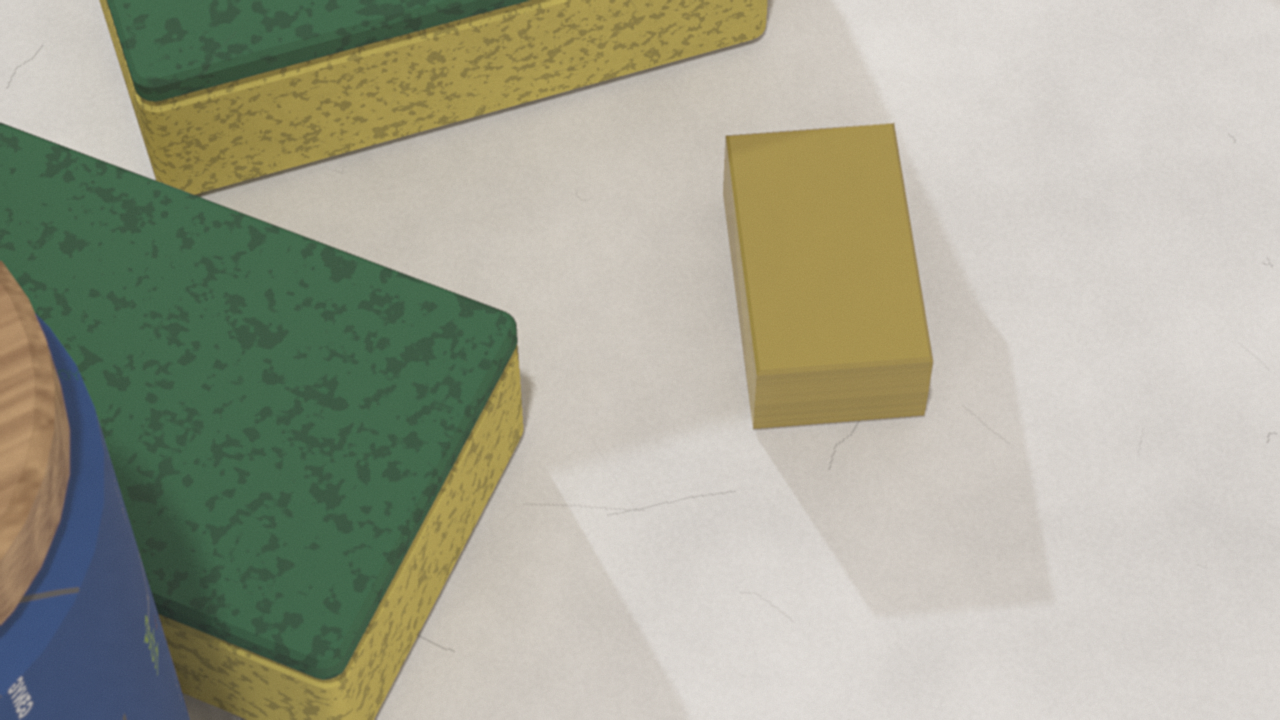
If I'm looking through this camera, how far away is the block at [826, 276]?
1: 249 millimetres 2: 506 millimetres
2
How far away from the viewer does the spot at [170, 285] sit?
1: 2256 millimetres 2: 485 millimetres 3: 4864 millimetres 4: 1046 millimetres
2
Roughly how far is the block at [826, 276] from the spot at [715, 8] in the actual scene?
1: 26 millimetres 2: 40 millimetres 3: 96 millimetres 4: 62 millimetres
4
